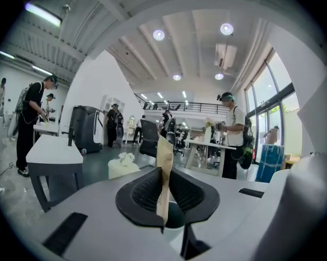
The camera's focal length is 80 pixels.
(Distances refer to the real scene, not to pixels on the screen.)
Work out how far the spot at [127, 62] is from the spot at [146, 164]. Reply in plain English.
The actual distance between the spot at [127, 62] and the spot at [146, 164] is close to 6.9 metres.
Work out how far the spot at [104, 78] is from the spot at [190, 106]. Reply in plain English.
The actual distance between the spot at [104, 78] and the spot at [190, 106] is close to 5.9 metres.
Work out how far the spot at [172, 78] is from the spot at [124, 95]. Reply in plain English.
The actual distance between the spot at [172, 78] and the spot at [124, 95] is close to 4.7 metres.
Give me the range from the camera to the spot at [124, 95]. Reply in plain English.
Seen from the camera, the spot at [124, 95] lies at a depth of 3.5 metres.
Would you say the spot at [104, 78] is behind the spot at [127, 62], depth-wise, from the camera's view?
No.
